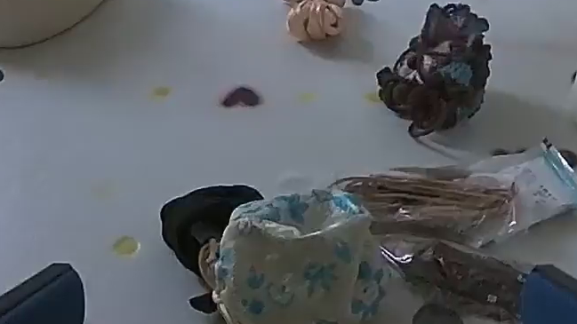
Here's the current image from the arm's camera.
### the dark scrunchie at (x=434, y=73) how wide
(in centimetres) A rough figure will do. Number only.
9

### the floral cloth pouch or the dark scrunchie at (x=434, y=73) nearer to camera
floral cloth pouch

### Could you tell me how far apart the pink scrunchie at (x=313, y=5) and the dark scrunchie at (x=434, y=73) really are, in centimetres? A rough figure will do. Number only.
14

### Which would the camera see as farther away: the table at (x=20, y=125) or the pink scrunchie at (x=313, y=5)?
pink scrunchie

